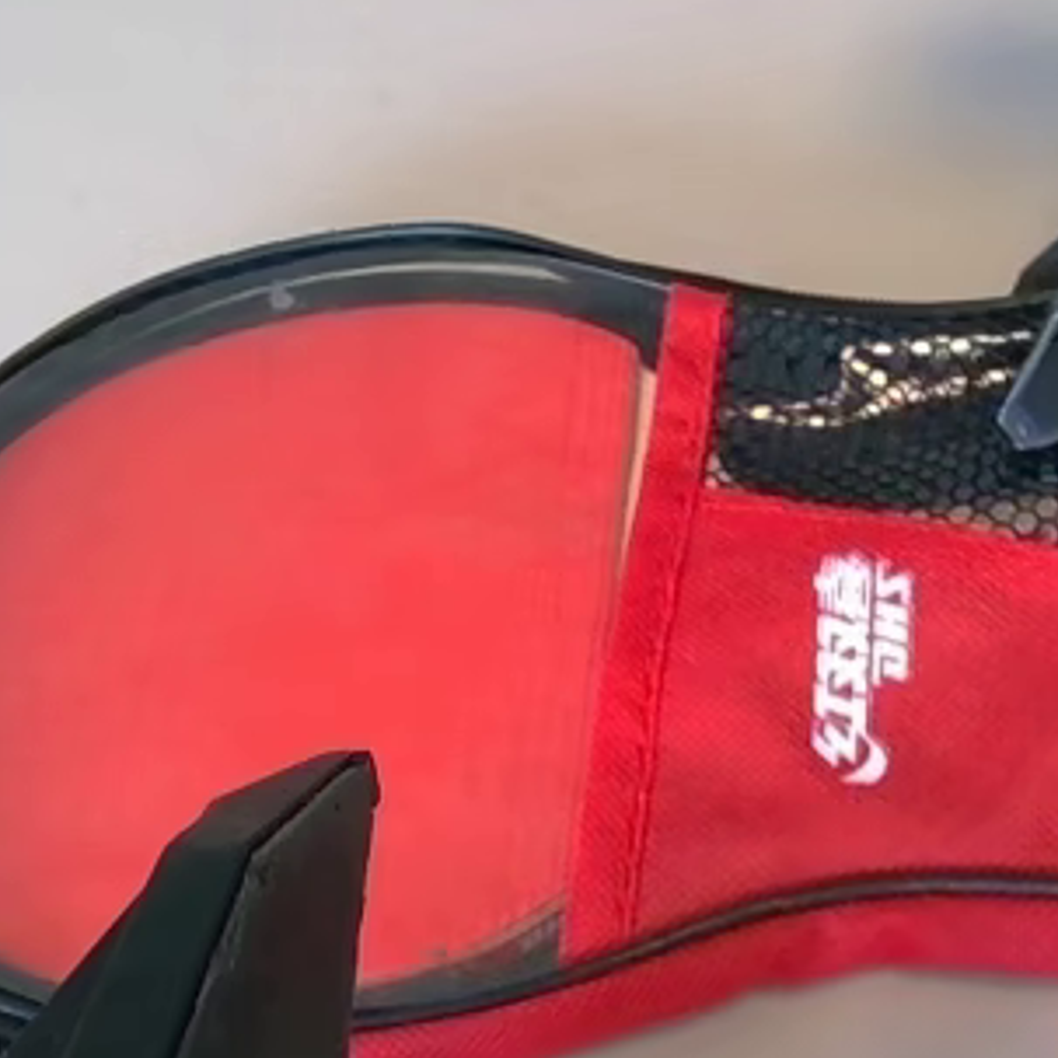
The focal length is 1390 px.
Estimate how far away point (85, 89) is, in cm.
37.3
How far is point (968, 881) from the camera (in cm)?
20.3
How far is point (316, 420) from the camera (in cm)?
26.8
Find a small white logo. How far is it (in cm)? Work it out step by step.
Position in the image: (867, 602)
Edges: (820, 669), (910, 671)
Size in the image = sqrt((910 - 820)^2 + (671 - 669)^2) = 90 px
Actual size: about 1.5 cm
Distance from the camera = focal length * actual size / size in the image = 1390 * 1.5 / 90 = 23.2 cm
